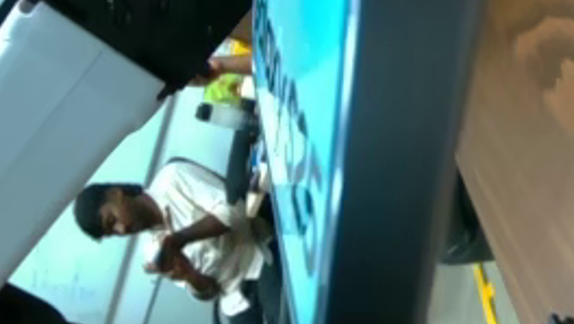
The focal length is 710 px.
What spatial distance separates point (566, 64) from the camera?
2.081 feet

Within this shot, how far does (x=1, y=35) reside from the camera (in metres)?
0.227

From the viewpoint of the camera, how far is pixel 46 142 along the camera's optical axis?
0.805 feet

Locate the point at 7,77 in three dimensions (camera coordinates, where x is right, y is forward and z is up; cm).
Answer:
(-9.2, 23.2, 2.8)

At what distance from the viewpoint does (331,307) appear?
0.047 meters

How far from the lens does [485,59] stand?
2.597 ft

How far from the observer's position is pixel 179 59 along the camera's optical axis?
0.747 feet

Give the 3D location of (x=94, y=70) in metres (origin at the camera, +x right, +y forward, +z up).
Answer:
(-0.063, 0.232, 0.030)

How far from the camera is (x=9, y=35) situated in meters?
0.226

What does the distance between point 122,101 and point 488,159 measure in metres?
0.570

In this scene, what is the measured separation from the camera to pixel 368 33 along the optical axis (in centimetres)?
3.7

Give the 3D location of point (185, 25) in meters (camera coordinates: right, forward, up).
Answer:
(-0.032, 0.221, 0.044)

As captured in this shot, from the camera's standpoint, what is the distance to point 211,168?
8.776 ft
